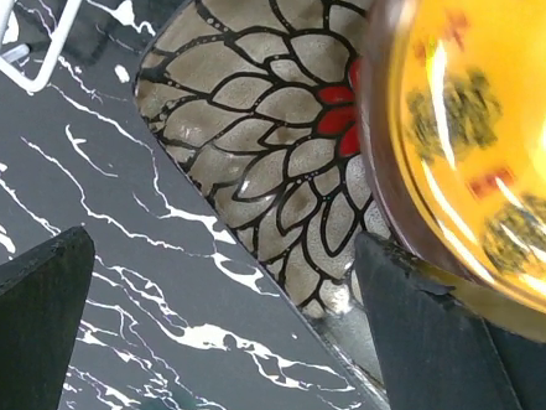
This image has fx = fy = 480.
### Measuring x from the photo's centre, increasing to the left, is the round plate seen at (524, 107)'s horizontal error negative or positive?
negative

### Mirror this picture across its horizontal midline: is the round plate seen at (524, 107) now left or right of centre?
right

